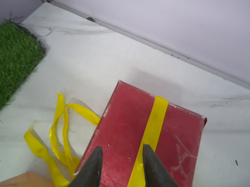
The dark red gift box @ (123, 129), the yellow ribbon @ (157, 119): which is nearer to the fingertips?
the dark red gift box

